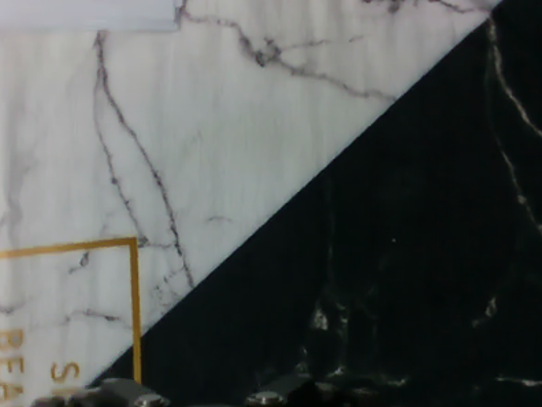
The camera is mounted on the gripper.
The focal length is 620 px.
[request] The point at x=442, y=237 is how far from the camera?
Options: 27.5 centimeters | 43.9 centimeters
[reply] 43.9 centimeters
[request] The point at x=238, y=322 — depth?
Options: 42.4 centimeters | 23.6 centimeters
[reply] 42.4 centimeters
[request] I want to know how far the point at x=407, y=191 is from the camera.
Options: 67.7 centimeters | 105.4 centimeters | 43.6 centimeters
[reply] 43.6 centimeters
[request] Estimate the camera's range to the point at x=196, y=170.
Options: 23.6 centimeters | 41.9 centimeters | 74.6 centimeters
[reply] 41.9 centimeters
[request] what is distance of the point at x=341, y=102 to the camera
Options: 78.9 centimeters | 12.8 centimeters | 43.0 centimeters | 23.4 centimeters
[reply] 43.0 centimeters
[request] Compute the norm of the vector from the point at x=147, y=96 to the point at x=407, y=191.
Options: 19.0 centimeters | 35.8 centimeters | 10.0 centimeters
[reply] 19.0 centimeters
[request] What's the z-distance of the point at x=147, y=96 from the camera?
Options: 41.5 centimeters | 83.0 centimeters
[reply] 41.5 centimeters
